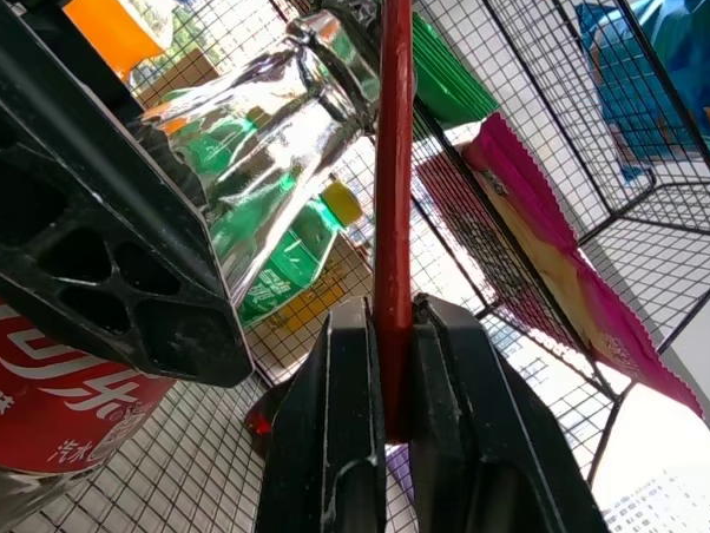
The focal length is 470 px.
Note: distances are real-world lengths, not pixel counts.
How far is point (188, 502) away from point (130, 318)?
0.654ft

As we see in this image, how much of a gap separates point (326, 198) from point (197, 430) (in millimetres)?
165

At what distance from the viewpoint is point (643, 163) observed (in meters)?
0.37

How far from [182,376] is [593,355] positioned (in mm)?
204

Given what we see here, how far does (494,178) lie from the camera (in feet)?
0.62

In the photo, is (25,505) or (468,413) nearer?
(468,413)

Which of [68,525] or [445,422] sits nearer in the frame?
[445,422]

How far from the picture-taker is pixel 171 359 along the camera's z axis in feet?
0.25

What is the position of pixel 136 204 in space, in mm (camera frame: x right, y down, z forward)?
(-29, -8, 62)

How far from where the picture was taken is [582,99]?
38.3cm

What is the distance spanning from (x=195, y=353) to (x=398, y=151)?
0.165 feet

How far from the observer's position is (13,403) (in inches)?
3.23

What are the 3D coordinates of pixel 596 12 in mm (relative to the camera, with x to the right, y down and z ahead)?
(174, -184, 340)

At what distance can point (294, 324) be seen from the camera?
435mm

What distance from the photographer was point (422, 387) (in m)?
0.07

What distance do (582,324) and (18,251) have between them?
8.53 inches

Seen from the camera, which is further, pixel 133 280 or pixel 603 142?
pixel 603 142

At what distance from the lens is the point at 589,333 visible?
0.22m

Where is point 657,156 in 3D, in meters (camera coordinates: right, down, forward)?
(0.221, -0.080, 0.344)

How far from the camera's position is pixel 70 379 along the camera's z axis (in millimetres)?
85

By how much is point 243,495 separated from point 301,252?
0.497 ft

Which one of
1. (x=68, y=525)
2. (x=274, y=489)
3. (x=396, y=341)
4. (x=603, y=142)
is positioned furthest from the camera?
(x=603, y=142)

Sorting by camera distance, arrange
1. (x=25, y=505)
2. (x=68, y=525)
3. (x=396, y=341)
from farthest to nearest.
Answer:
1. (x=68, y=525)
2. (x=25, y=505)
3. (x=396, y=341)
